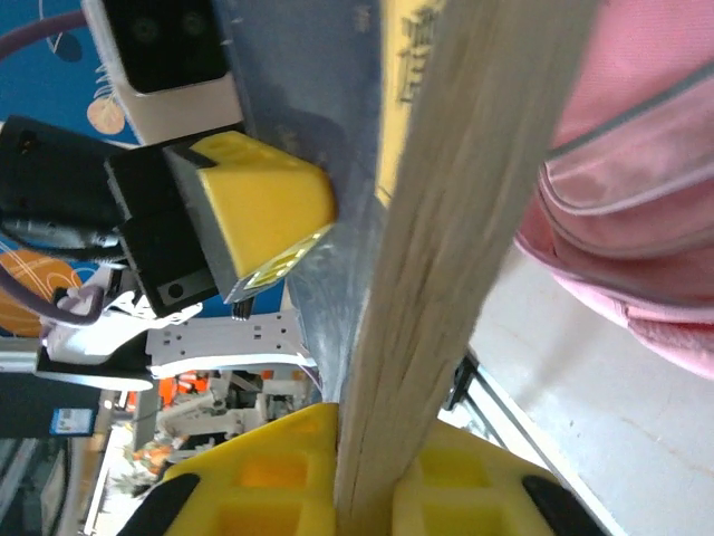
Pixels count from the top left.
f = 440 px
Camera-to-point at x=657, y=19 range? (in cm) Round it. Tell me briefly.
Close to 25 cm.
How long would a straight line from the point at x=686, y=439 to the point at x=645, y=268 be? (in cm) Round it. Tell me briefly.
11 cm
The point at x=250, y=159 or the point at x=645, y=268: which one is nearer the camera? Tell me briefly.
The point at x=250, y=159.
